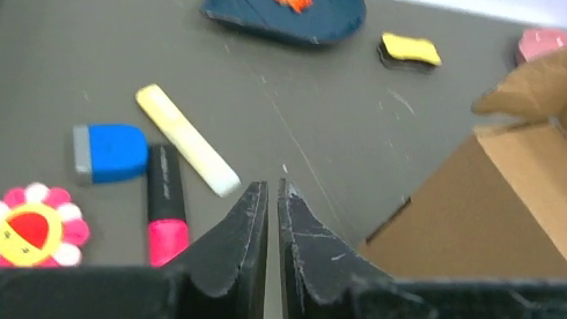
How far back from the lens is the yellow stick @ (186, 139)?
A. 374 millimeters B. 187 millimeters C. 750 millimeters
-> A
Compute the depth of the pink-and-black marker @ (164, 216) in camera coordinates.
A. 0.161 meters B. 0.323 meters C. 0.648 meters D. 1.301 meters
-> B
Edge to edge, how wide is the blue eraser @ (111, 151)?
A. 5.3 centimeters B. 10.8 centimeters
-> A
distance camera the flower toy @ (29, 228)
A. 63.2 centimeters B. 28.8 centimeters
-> B
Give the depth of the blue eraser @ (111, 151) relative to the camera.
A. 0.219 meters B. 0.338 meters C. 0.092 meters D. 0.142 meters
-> B
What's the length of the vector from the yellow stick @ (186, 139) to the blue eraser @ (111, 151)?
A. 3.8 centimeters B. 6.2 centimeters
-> B
